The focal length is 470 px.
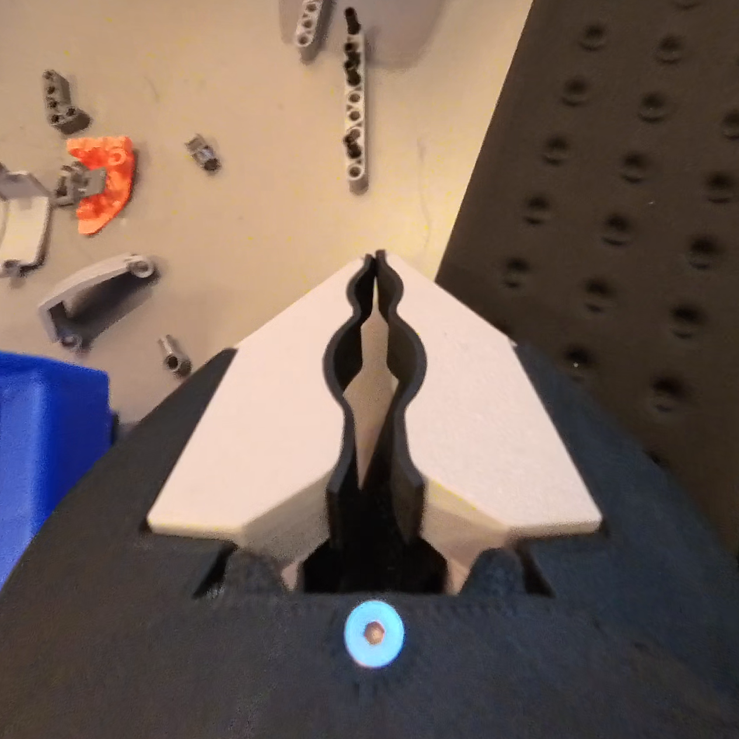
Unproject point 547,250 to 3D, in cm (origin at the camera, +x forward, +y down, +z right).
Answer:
(13.9, -3.8, 5.5)

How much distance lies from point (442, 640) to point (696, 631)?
0.029m

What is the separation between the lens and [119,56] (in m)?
0.204

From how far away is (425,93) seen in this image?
0.173 m

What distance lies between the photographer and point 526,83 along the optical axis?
14.8cm

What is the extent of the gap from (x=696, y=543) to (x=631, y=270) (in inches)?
3.68

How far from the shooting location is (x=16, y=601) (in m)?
0.061

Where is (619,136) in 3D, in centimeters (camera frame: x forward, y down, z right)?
(13.8, -7.4, 7.9)

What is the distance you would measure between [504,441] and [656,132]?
0.406 ft

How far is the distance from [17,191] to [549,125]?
0.719 ft

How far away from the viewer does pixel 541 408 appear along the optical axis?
82mm

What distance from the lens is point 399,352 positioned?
0.105 m

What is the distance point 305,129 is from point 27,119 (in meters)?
0.139

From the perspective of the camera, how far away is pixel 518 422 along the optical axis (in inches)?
3.15

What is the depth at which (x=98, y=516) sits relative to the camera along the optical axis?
69 mm

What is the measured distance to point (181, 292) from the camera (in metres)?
0.185

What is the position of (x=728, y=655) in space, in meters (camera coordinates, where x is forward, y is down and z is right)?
(0.055, 0.030, 0.039)
